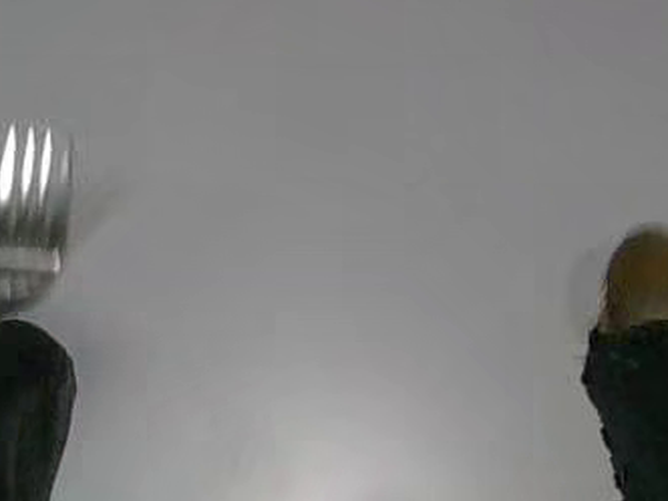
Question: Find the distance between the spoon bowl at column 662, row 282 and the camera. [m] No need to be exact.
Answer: 0.24m

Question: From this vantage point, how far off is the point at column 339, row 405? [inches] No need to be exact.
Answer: 8in

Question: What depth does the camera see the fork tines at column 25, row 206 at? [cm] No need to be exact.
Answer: 24cm

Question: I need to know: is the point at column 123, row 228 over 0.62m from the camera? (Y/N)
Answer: N

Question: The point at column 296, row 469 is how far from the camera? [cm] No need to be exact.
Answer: 19cm

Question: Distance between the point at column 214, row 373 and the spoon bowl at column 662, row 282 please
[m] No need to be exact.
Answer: 0.13m

